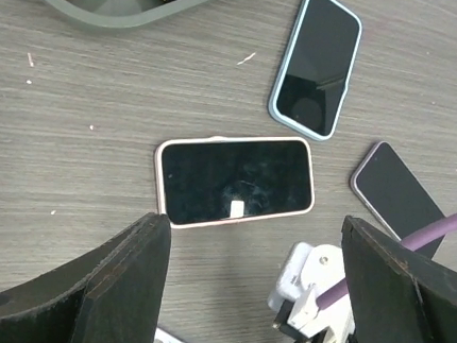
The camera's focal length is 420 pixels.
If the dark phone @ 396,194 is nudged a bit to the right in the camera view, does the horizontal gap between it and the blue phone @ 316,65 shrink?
no

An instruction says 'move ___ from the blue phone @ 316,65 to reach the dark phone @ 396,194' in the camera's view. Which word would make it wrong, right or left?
left

